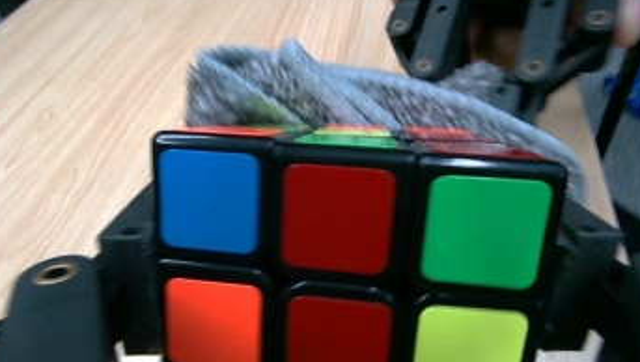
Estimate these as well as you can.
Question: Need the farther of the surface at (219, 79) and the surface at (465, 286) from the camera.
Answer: The surface at (219, 79)

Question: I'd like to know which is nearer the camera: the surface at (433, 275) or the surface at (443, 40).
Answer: The surface at (433, 275)

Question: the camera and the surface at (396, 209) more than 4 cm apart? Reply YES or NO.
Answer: YES

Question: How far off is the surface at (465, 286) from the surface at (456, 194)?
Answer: Roughly 1.6 cm

